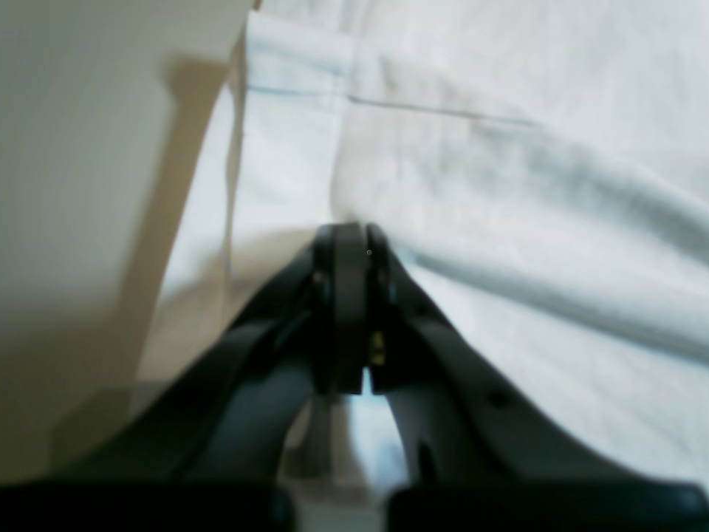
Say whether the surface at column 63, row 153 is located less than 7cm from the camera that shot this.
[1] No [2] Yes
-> 1
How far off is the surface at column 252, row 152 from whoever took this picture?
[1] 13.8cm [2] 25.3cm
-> 1
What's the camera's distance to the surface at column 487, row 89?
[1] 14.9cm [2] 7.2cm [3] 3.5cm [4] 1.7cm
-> 1
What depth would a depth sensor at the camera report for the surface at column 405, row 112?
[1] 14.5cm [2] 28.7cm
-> 1
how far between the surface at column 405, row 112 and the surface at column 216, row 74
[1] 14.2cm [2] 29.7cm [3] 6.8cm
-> 3
